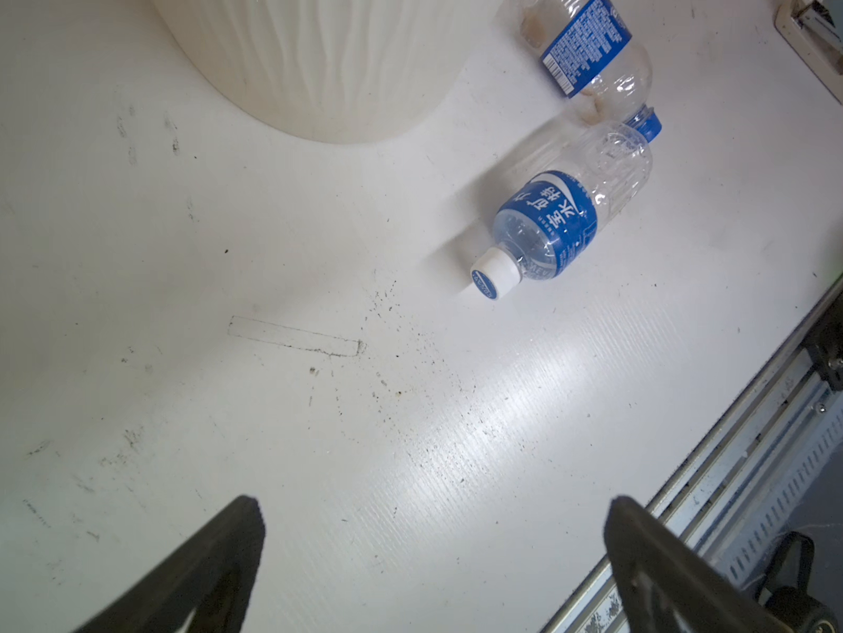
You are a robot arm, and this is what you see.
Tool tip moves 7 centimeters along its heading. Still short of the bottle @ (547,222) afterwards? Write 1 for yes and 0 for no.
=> 1
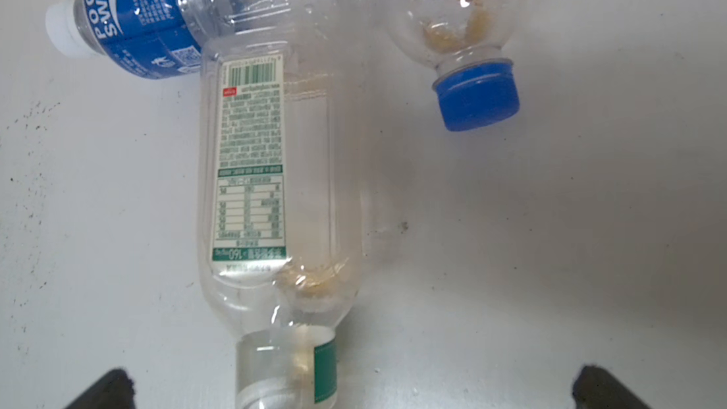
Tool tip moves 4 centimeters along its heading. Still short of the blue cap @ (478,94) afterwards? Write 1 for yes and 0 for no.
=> 1
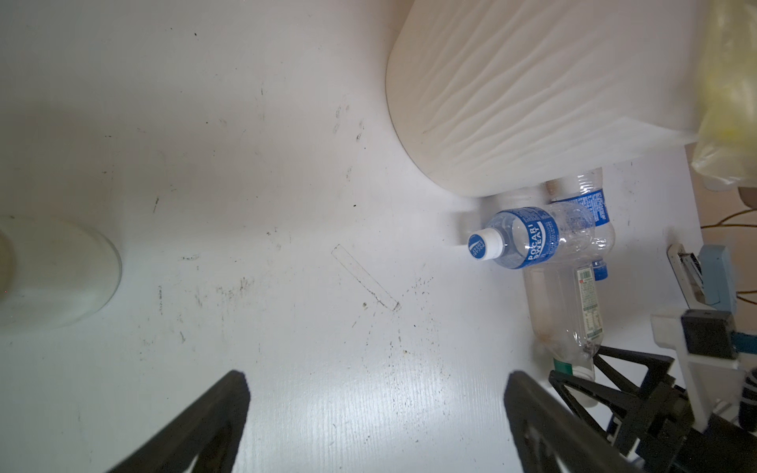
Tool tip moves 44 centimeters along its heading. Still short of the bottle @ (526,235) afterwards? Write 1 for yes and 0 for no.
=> 0
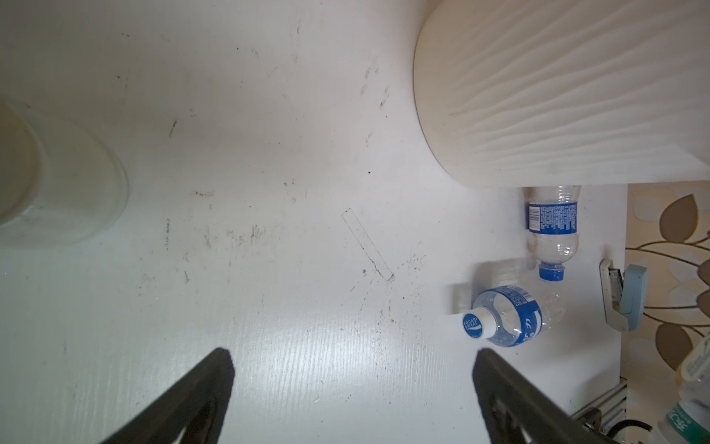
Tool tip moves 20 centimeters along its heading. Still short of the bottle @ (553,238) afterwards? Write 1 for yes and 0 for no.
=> 1
